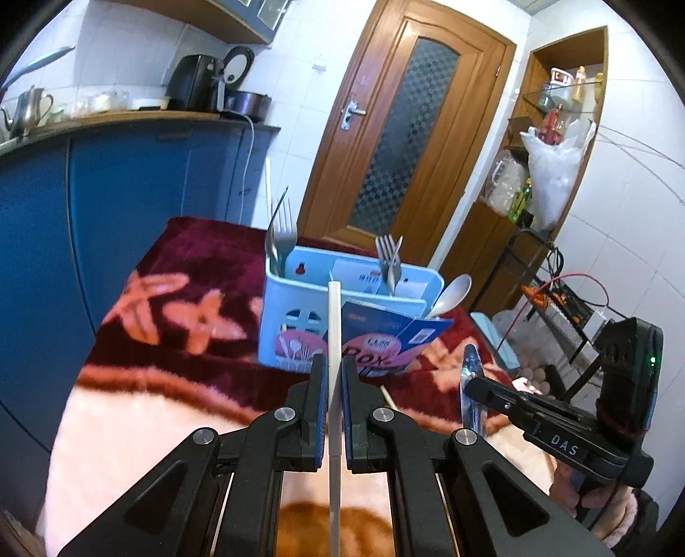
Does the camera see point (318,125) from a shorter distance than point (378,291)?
no

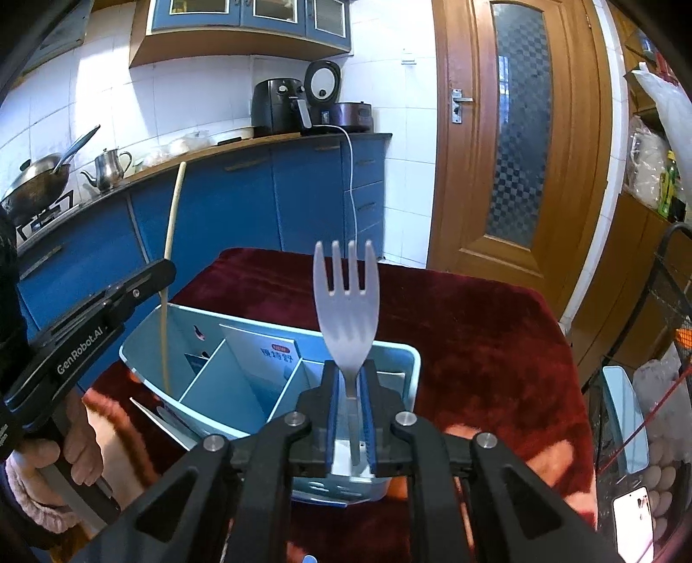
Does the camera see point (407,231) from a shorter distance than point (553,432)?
no

